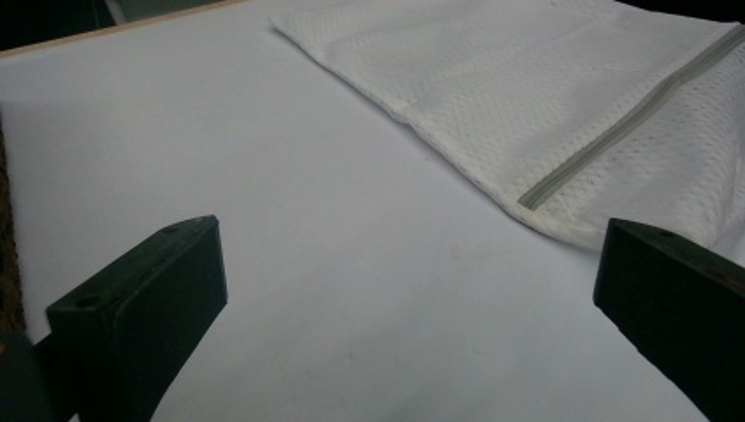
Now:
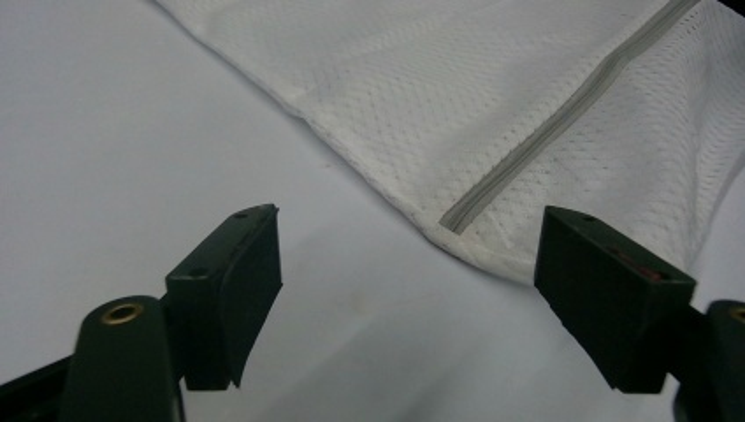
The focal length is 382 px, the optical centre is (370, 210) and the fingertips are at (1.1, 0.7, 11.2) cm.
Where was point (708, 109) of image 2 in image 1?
out of view
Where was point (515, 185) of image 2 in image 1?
[579, 177]
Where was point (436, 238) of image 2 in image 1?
[515, 213]
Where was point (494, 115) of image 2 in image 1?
[562, 125]
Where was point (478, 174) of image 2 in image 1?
[549, 169]
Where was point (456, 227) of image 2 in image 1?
[531, 206]
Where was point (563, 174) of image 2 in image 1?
[619, 170]
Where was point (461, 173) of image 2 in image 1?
[534, 167]
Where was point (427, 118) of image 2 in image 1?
[506, 126]
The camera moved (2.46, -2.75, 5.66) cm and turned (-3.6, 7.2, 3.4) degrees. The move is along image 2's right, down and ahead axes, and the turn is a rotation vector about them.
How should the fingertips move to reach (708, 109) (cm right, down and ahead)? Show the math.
Match in image 1: out of view, so can't triangulate
Depth ~ 21.8 cm
Right of the camera ~ 19.5 cm
Down from the camera ~ -5.8 cm
Offset = (right, down, depth) - fingertips = (19.5, -5.8, 21.8) - (1.1, 0.7, 11.2) = (18.4, -6.5, 10.6) cm
Between the fingers? no
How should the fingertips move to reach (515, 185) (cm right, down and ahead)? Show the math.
Match in image 1: (579, 177)
Lens distortion: small
Corrected for the turn = (579, 177) rotated by (3.6, -7.2, -3.4) degrees = (519, 145)
Shift in y = 145 - 185 = -40 px
Pixels from centre = 145 - 210 = -65 px
Depth = (focal length * move down - pixels from centre * move ahead) / shift = (382 * (-2.75) - (-65) * 5.66) / (-40) = (-1050.5 - (-367.9)) / (-40) = -682.6 / (-40) = 17.1 cm
Right of the camera = (x - centre x) * depth / focal length = (515 - 370) * 17.1 / 382 = 6.5 cm
Down from the camera = (y - centre y) * depth / focal length = (185 - 210) * 17.1 / 382 = -1.1 cm
Offset = (right, down, depth) - fingertips = (6.5, -1.1, 17.1) - (1.1, 0.7, 11.2) = (5.4, -1.8, 5.9) cm
Between the fingers? no
